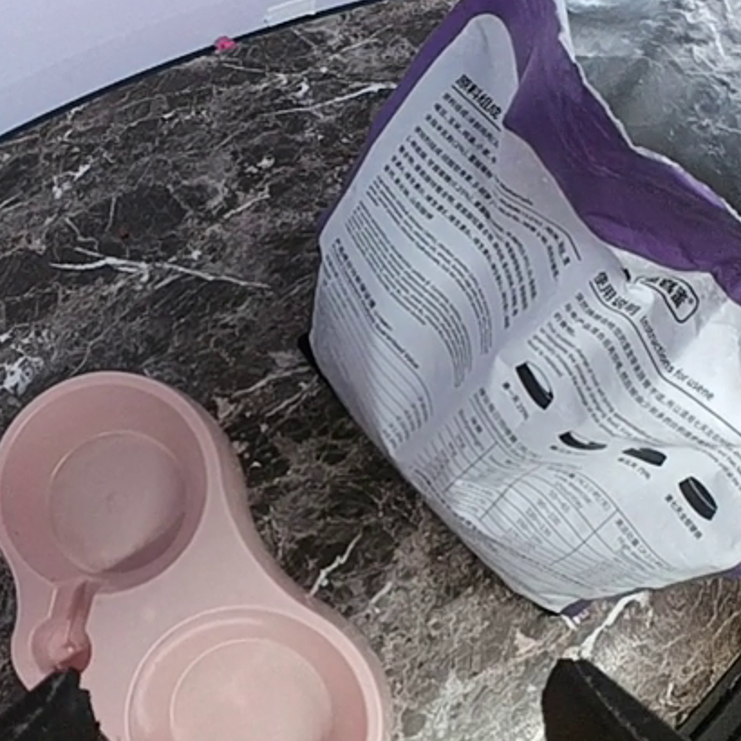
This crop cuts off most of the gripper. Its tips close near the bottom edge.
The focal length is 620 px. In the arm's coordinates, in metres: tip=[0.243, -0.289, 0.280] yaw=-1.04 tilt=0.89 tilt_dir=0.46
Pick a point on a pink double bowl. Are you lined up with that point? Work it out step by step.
Pink double bowl: at (237, 694)
Going straight down, the gripper lands at: (284, 677)
Offset right in the image: about -0.027 m
Offset up in the image: about -0.010 m
Image right, in the arm's axes = (cos(yaw), sin(yaw)) = (cos(-1.04), sin(-1.04)) = (0.506, -0.862)
Image up, in the arm's axes = (-sin(yaw), cos(yaw)) = (0.862, 0.506)
Move = offset right * image right + offset up * image up = -0.027 * (0.506, -0.862) + (-0.010) * (0.862, 0.506) = (-0.022, 0.018) m
New position = tip + move = (0.243, -0.289) + (-0.022, 0.018) = (0.221, -0.271) m
Distance to move = sqrt((-0.022)^2 + 0.018^2) = 0.028 m
Lined up (within 0.02 m)? 0.028 >= 0.02, so no
